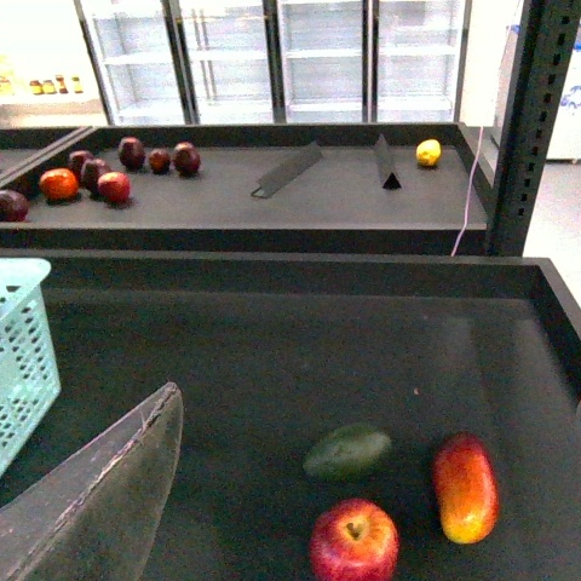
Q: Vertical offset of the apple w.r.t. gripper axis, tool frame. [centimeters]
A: 31.9 cm down.
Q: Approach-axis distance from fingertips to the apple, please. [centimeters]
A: 17.6 cm.
